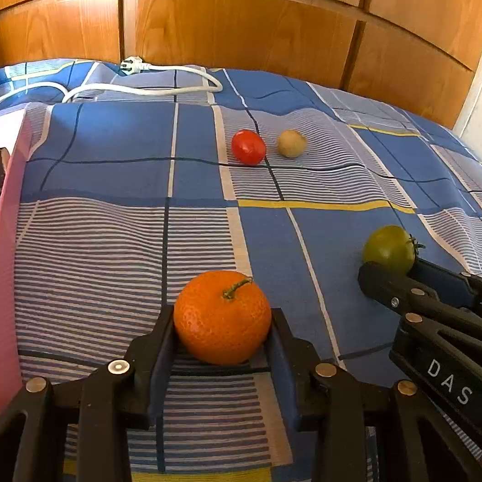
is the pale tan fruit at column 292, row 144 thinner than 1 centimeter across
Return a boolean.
false
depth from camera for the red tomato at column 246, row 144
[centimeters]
20.4
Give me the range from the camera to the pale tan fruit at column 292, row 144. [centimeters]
21.8
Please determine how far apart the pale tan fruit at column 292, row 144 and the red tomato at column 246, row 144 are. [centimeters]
4.3
